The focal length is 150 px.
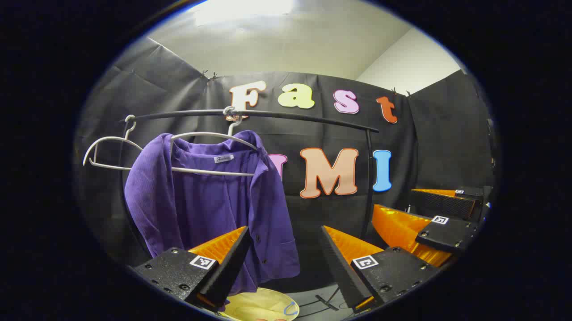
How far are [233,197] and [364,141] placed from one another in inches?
28.29

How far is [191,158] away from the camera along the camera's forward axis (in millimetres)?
264

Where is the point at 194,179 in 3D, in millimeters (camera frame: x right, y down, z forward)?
(-202, 40, 269)

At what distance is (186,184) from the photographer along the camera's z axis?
0.247m

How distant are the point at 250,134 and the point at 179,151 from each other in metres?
0.184

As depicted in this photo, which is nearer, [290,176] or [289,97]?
[290,176]

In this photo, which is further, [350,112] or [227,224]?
[350,112]

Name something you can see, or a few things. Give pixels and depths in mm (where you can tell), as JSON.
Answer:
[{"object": "purple shirt", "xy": [210, 200], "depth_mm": 304}, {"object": "hamper", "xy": [263, 305]}, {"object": "black rail", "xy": [312, 118], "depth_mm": 346}, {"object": "empty white hanger", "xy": [113, 138]}]

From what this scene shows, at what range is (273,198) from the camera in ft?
1.369

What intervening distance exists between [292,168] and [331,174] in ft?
0.646

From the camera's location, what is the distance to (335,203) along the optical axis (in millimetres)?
685

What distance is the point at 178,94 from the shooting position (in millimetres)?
617

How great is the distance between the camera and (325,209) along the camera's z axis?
68.3 cm

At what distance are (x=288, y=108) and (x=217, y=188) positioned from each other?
67.5 centimetres

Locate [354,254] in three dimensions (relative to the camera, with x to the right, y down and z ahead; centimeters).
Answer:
(5.1, 7.8, 7.7)

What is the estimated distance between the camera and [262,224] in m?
0.378

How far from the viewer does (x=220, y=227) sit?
0.313m
